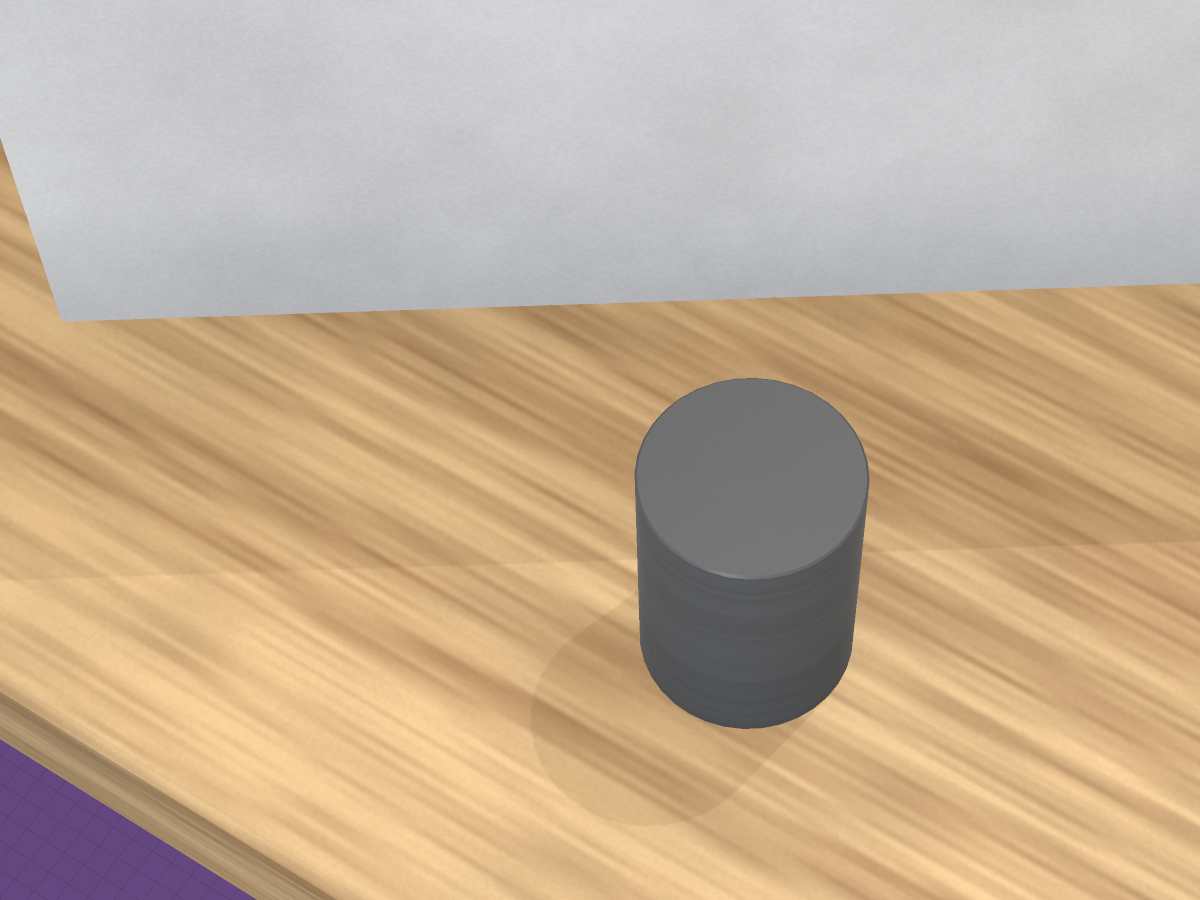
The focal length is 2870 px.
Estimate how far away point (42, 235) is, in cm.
49.3
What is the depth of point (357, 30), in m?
0.448
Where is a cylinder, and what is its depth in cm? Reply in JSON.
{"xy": [749, 550], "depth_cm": 42.8}
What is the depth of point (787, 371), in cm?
50.6
